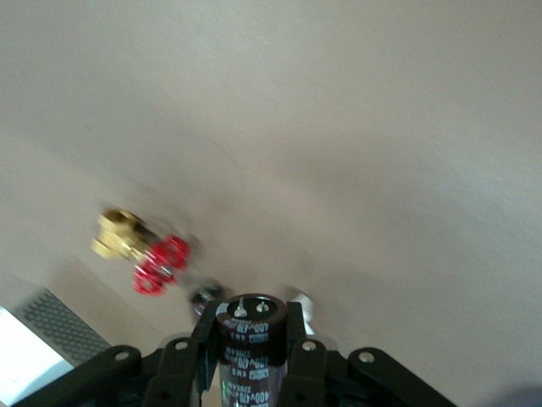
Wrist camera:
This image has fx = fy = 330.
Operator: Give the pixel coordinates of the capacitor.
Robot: (251, 340)
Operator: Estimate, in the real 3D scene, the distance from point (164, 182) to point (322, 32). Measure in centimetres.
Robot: Approximately 16.1cm
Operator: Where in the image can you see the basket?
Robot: I can't find the basket in this picture.
